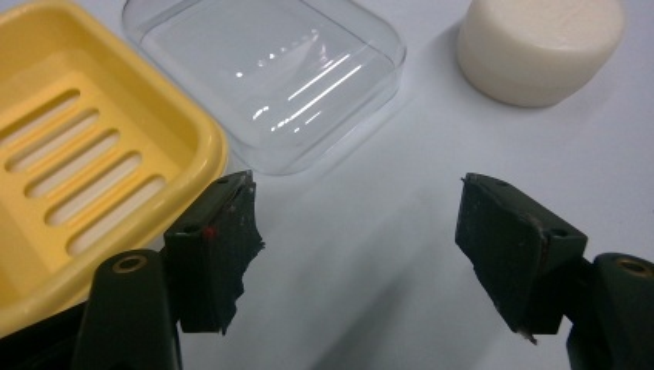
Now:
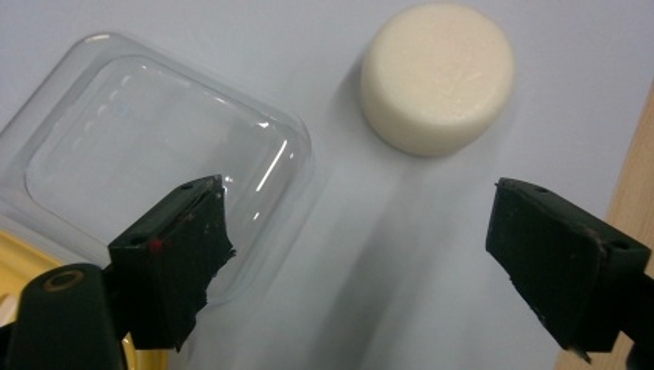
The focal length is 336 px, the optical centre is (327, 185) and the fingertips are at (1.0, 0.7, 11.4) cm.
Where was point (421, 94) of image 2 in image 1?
[529, 20]
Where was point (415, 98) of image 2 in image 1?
[523, 22]
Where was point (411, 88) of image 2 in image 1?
[519, 14]
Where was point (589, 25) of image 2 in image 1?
out of view
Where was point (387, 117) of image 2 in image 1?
[490, 38]
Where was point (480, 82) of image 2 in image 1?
[589, 22]
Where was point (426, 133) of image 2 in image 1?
[526, 55]
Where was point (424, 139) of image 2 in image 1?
[523, 63]
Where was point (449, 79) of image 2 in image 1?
[559, 15]
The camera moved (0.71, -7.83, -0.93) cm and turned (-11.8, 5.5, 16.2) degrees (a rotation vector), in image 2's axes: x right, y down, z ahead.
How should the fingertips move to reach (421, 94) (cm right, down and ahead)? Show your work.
In image 1: (529, 20)
Lens distortion: small
Corrected for the turn = (529, 20) rotated by (11.8, -5.5, -16.2) degrees = (446, -119)
Shift in y = -119 − 94 = -213 px
Pixels from centre = -119 − 185 = -304 px
Depth = (focal length × move down − pixels from centre × move ahead) ÷ shift = (336 × (-7.83) − (-304) × (-0.93)) ÷ (-213) = (-2630.88 − 282.72) ÷ (-213) = -2913.6 ÷ (-213) = 13.7 cm
Right of the camera = (x − centre x) × depth ÷ focal length = (421 − 327) × 13.7 ÷ 336 = 3.8 cm
Down from the camera = (y − centre y) × depth ÷ focal length = (94 − 185) × 13.7 ÷ 336 = -3.7 cm
From the fingertips = (right, down, depth) − fingertips = (3.8, -3.7, 13.7) − (1.0, 0.7, 11.4) = (2.8, -4.4, 2.3) cm
Between the fingers? no
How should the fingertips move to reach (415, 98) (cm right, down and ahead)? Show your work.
In image 1: (523, 22)
Lens distortion: small
Corrected for the turn = (523, 22) rotated by (11.8, -5.5, -16.2) degrees = (440, -115)
Shift in y = -115 − 98 = -213 px
Pixels from centre = -115 − 185 = -300 px
Depth = (focal length × move down − pixels from centre × move ahead) ÷ shift = (336 × (-7.83) − (-300) × (-0.93)) ÷ (-213) = (-2630.88 − 279) ÷ (-213) = -2909.88 ÷ (-213) = 13.7 cm
Right of the camera = (x − centre x) × depth ÷ focal length = (415 − 327) × 13.7 ÷ 336 = 3.6 cm
Down from the camera = (y − centre y) × depth ÷ focal length = (98 − 185) × 13.7 ÷ 336 = -3.5 cm
From the fingertips = (right, down, depth) − fingertips = (3.6, -3.5, 13.7) − (1.0, 0.7, 11.4) = (2.6, -4.2, 2.3) cm
Between the fingers? no
